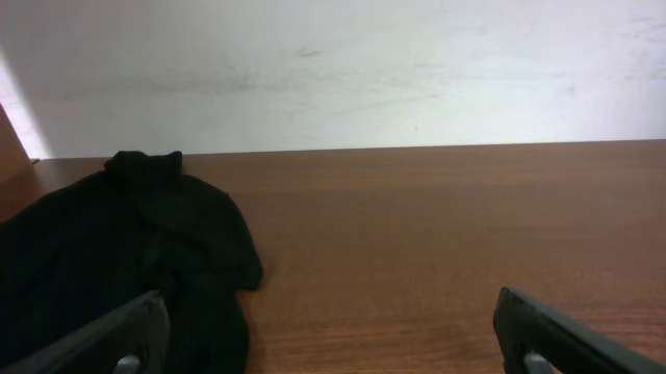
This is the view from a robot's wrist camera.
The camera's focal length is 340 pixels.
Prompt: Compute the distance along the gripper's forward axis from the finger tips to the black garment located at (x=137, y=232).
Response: 0.249 metres

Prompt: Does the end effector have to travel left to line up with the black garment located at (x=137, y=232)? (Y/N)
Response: Y

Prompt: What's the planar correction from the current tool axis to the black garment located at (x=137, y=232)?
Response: 0.223 metres to the left and 0.142 metres down

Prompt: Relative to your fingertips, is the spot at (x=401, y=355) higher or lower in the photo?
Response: lower

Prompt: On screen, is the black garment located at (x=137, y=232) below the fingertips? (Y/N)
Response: N

